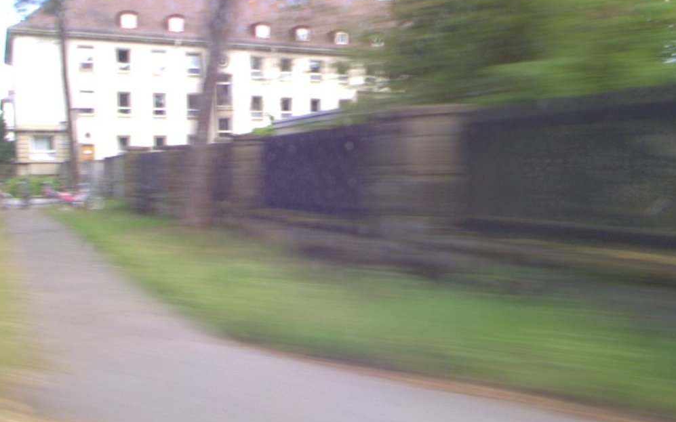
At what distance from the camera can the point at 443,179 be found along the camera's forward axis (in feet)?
25.6

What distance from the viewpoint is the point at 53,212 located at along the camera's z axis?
867 inches

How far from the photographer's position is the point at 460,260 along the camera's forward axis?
281 inches

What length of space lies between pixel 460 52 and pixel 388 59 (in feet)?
4.27

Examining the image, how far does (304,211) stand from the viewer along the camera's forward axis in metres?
11.2

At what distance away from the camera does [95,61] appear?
5309 cm

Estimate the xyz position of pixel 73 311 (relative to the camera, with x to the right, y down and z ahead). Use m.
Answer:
(-2.74, 1.00, 6.73)

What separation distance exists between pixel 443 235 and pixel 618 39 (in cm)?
457

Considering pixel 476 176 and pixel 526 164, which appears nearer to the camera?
pixel 526 164

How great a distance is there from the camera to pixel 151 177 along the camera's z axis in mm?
21776

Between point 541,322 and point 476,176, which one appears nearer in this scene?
point 541,322

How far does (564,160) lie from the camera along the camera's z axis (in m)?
6.15

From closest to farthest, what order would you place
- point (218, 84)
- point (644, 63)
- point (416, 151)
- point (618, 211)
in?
1. point (618, 211)
2. point (416, 151)
3. point (644, 63)
4. point (218, 84)

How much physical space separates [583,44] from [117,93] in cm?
4868

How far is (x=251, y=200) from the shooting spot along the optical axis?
1315cm

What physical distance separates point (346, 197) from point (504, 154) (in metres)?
3.36

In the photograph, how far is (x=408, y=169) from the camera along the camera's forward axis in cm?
794

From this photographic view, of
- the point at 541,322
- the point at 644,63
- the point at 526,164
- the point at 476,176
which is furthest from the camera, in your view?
the point at 644,63

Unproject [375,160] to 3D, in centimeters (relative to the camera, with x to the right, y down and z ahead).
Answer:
(47, -63, 860)

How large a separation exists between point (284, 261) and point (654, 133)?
526 centimetres

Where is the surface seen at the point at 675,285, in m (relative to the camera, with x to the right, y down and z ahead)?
(2.41, 0.51, 4.96)

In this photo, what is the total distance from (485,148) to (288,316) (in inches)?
113

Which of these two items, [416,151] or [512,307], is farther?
[416,151]
